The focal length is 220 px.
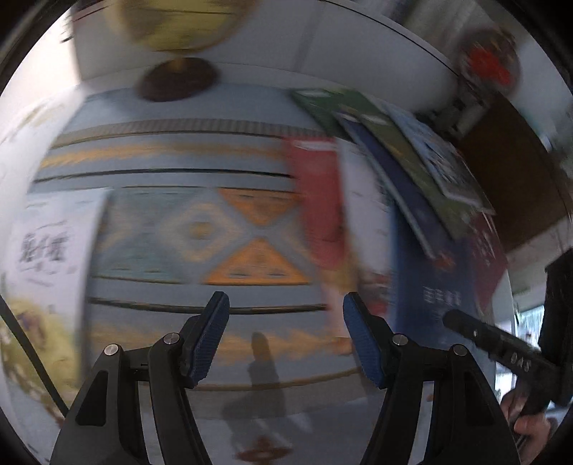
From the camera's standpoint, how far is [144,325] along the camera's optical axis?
5.20 inches

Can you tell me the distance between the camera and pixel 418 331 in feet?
0.55

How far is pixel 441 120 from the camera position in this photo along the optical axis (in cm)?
38.8

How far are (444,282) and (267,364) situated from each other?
203 mm

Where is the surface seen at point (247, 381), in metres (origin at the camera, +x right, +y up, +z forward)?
(-0.027, -0.104, 0.135)

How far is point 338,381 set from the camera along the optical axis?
0.15 metres

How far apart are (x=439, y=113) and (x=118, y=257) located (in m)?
0.65

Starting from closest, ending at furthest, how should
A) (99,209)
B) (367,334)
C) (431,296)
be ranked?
(367,334) → (99,209) → (431,296)

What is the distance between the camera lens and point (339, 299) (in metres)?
0.17

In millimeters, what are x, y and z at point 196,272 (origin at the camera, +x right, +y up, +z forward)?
(-68, -26, 160)

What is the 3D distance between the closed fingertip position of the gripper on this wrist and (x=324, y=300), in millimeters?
58

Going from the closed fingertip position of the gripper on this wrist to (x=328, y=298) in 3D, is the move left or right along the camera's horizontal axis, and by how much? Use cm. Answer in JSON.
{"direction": "right", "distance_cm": 3.7}

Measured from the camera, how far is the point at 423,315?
0.17 meters

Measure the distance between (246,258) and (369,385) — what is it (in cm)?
15.6

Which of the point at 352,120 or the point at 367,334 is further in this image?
the point at 352,120

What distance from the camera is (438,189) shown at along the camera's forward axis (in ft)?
0.80

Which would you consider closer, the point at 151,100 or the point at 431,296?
the point at 431,296

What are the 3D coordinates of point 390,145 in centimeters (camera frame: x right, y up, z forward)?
(14.5, 12.7, 25.6)

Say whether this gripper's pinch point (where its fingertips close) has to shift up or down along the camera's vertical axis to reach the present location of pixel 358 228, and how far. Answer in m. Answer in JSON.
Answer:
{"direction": "up", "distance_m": 0.044}

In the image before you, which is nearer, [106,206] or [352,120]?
[106,206]

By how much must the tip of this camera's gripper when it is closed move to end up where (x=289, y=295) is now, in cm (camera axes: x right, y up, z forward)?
(0.5, -1.0, 4.0)

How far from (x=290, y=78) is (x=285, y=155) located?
22.5cm

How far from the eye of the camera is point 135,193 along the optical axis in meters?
0.17

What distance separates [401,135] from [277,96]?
0.20 meters

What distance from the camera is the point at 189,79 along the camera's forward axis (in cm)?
23.8

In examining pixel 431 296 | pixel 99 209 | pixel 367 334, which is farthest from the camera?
pixel 431 296
